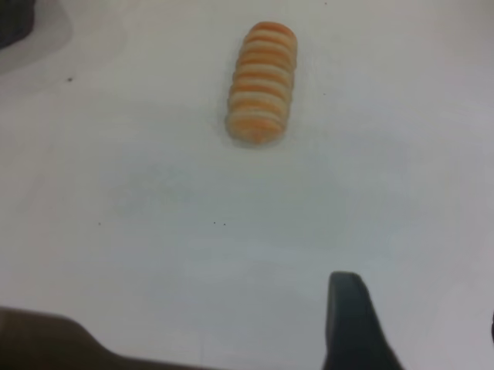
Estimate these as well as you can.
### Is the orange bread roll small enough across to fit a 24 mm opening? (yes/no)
no

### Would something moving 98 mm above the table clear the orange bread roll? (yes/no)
yes

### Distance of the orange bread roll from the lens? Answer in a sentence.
The orange bread roll sits 457 mm from the camera.

